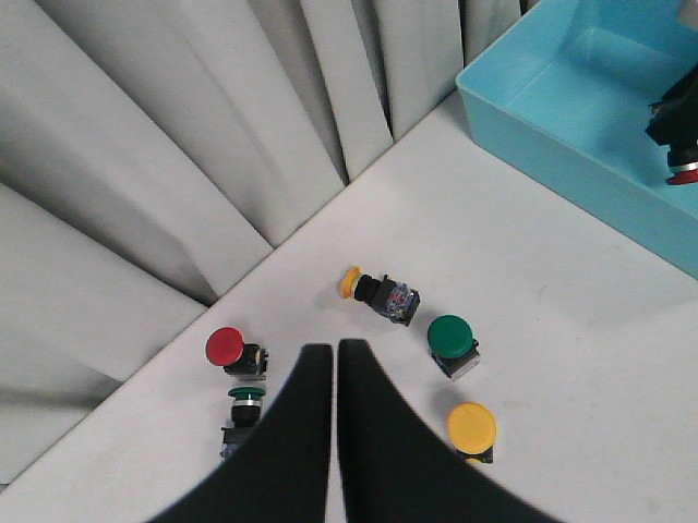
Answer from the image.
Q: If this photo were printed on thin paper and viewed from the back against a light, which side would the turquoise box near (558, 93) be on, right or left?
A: Left.
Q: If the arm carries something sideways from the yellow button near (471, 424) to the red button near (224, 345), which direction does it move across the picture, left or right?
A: Left.
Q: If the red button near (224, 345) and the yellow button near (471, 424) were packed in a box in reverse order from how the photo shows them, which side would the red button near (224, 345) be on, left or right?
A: Right.
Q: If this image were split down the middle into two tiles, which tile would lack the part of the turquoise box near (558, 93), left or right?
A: Left.
